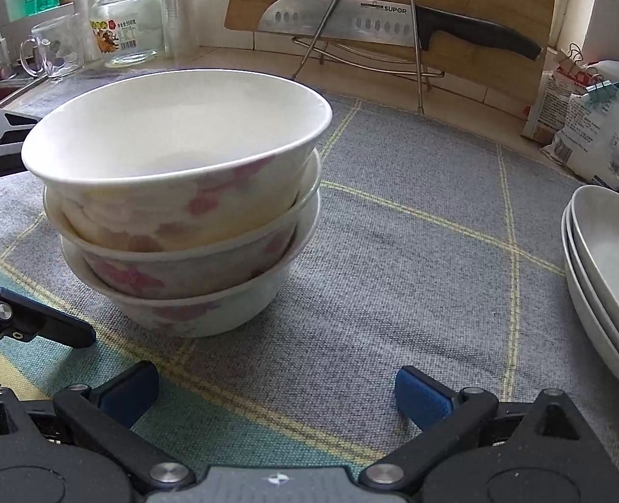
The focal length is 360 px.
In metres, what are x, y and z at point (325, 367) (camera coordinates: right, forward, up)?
(0.008, 0.154, -0.051)

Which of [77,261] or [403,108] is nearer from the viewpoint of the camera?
[77,261]

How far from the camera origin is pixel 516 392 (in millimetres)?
151

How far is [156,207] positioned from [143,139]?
8.7 centimetres

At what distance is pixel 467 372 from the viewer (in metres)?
0.158

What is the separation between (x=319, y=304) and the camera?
17.7 cm

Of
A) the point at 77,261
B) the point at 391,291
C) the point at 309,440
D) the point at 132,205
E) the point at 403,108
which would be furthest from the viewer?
the point at 403,108

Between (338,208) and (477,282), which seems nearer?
(477,282)

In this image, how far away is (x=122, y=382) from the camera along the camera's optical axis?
10.3 centimetres

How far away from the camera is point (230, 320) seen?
5.57 inches

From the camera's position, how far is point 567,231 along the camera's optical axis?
18.2 centimetres

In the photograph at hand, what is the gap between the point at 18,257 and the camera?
0.179 metres

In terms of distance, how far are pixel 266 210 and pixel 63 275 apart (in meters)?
0.146

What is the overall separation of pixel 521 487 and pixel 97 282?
0.126 meters

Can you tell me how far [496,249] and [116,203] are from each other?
219 millimetres

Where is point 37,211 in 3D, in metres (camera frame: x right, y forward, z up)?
(-0.193, 0.208, 0.033)

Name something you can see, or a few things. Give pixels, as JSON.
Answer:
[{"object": "glass jar", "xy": [128, 29]}]

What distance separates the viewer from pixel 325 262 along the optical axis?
197mm
